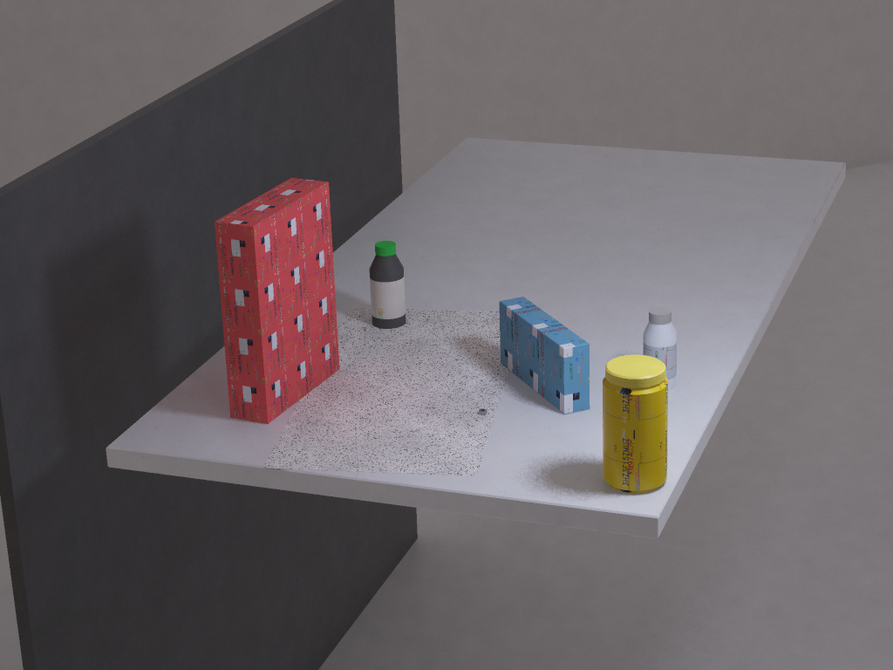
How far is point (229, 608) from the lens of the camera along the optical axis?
321.2 cm

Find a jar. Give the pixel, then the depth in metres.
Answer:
(635, 423), 2.256 metres

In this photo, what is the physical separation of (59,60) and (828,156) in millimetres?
2541

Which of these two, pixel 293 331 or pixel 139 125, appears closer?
pixel 293 331

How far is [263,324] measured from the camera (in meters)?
2.47

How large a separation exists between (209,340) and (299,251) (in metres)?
0.56

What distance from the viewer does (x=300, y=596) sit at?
3.50 meters

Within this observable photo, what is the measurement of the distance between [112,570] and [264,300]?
57.8 cm

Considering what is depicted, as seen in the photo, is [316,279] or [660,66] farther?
[660,66]

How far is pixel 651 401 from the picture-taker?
2.25m

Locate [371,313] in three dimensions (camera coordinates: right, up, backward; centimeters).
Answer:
(-10.8, 3.1, -281.5)

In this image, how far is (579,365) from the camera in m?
2.49

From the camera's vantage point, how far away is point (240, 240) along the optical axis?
2.43 m

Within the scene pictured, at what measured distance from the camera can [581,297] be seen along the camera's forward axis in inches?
114.08

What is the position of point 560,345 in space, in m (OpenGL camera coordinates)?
(0.145, -0.014, -2.482)

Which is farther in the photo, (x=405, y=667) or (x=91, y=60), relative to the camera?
(x=91, y=60)

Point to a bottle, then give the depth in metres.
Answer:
[662,341], 2.542 metres

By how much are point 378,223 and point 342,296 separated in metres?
0.34

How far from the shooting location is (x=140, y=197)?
109.61 inches
